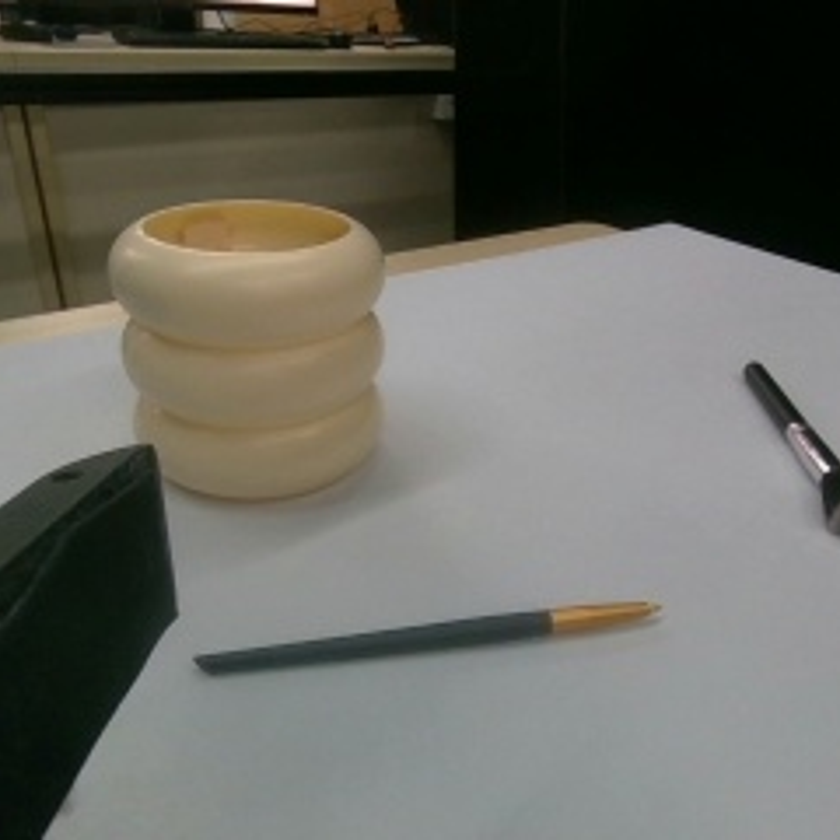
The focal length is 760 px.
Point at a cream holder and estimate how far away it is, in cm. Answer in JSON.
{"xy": [243, 278], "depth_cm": 25.5}
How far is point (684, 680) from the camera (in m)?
0.232
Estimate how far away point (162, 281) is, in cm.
25.6
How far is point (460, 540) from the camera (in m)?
0.287
